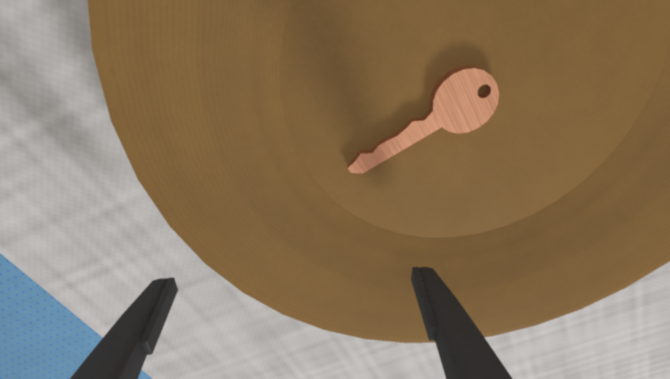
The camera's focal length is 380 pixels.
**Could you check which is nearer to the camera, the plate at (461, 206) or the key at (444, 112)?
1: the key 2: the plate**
1: the key

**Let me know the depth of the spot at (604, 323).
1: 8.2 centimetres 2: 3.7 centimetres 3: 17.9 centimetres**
3: 17.9 centimetres

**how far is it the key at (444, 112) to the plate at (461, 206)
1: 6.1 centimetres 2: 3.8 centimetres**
2: 3.8 centimetres

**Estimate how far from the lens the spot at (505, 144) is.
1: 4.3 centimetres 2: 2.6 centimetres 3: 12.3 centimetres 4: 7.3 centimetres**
3: 12.3 centimetres

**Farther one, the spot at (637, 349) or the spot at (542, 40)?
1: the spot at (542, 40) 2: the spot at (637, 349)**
2: the spot at (637, 349)

